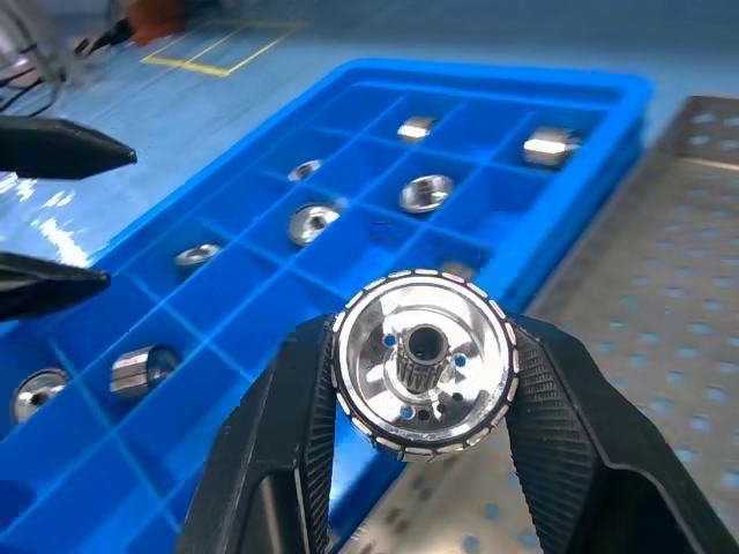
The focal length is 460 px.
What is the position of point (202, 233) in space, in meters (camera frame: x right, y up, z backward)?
(-0.117, 0.032, -0.329)

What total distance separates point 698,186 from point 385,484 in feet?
0.805

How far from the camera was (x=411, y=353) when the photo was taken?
0.080 meters

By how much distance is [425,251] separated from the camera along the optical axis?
0.252 metres

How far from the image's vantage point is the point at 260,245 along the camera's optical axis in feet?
0.975

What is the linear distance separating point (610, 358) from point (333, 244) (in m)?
0.159

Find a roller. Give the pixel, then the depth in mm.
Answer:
(424, 364), 79 mm

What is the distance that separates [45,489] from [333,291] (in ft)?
0.644

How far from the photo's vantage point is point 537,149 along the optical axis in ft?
0.884

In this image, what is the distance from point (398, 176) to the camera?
0.294 metres

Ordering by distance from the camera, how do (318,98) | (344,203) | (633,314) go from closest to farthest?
(633,314)
(344,203)
(318,98)

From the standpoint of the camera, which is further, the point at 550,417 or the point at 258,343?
the point at 258,343

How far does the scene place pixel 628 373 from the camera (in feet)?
0.673

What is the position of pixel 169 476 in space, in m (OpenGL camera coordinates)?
(-0.098, -0.100, -0.227)

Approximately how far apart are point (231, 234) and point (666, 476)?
0.313 metres

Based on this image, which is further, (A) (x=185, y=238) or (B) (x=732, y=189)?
(A) (x=185, y=238)

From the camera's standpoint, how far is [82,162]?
19.5cm

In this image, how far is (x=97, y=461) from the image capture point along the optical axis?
213 millimetres
